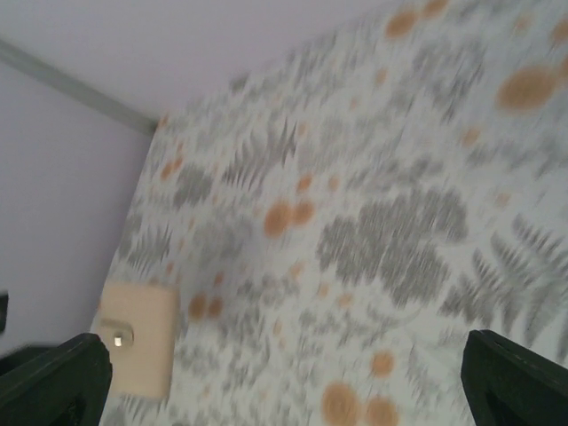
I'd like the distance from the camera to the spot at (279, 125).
Roughly 0.532 m
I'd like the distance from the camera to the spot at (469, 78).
Roughly 0.347 m
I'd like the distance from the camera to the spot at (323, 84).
Roughly 0.493 m
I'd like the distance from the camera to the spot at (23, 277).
Roughly 0.702 m
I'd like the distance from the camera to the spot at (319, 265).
Roughly 0.395 m
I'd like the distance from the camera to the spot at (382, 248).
Roughly 0.351 m
